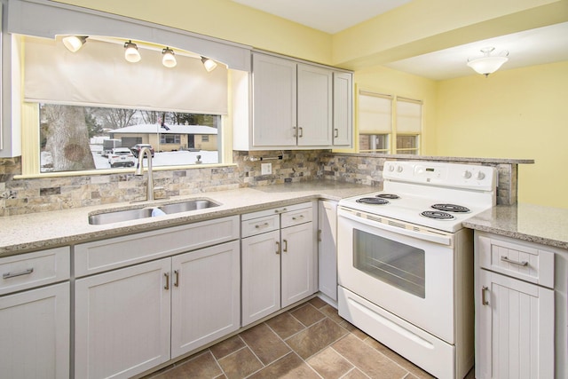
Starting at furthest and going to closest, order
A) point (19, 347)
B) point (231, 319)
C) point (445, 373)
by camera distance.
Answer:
point (231, 319)
point (445, 373)
point (19, 347)

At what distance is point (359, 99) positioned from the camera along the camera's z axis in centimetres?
400

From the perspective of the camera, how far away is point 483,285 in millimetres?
1555

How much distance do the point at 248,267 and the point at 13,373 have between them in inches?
49.4

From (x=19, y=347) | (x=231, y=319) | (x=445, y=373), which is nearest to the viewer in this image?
(x=19, y=347)

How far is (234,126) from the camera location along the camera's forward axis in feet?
8.59

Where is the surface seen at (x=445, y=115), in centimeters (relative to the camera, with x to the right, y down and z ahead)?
(307, -140, 554)

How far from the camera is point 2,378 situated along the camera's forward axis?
1.31 meters

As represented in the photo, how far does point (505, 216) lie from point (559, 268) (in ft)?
1.43

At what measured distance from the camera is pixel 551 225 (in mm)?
1490

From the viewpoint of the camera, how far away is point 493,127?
4969 mm

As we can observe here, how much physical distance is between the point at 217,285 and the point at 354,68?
2.48 meters

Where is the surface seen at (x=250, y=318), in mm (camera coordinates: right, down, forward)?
(-241, 930, 2109)

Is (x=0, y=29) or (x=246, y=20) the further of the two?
(x=246, y=20)

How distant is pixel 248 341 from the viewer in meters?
2.04

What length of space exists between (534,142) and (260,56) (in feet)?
15.3

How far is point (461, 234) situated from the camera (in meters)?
1.60

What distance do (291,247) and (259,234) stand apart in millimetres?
343

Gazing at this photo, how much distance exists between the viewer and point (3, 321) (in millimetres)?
1281

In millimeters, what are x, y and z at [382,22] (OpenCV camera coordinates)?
(820, -1395, 2439)

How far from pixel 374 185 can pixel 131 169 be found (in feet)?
6.99

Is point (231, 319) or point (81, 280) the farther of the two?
point (231, 319)
